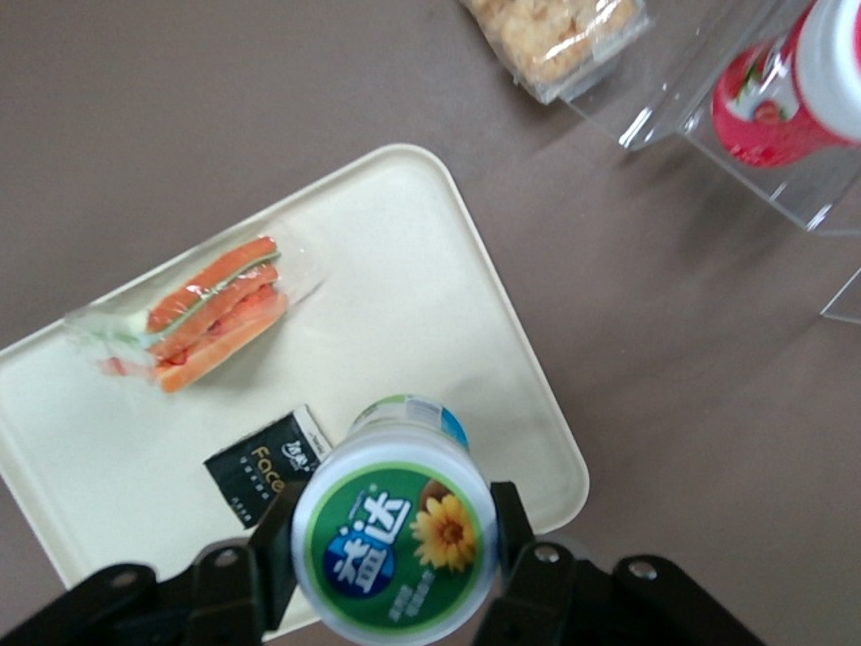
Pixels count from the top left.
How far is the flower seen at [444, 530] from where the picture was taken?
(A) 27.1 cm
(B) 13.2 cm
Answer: B
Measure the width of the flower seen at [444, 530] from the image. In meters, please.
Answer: 0.014 m
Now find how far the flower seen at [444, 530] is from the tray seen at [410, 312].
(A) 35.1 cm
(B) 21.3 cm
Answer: B
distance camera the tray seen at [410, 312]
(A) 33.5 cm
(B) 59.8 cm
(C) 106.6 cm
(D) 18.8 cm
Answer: A
